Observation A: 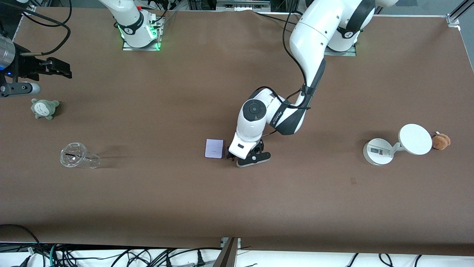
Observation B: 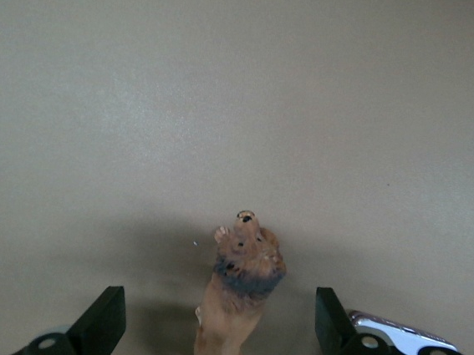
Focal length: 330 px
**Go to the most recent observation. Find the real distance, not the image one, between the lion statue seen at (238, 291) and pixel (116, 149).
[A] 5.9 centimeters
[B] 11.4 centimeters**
[B] 11.4 centimeters

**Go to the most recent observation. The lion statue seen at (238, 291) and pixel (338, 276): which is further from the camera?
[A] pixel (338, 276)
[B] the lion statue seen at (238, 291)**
[A] pixel (338, 276)

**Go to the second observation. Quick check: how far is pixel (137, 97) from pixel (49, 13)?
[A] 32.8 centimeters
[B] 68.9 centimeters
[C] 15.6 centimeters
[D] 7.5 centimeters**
[D] 7.5 centimeters

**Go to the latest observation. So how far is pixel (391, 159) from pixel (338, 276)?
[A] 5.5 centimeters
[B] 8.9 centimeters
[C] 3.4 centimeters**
[B] 8.9 centimeters

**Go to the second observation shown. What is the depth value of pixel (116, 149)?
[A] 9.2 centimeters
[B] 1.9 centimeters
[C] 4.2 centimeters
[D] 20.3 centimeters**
[D] 20.3 centimeters

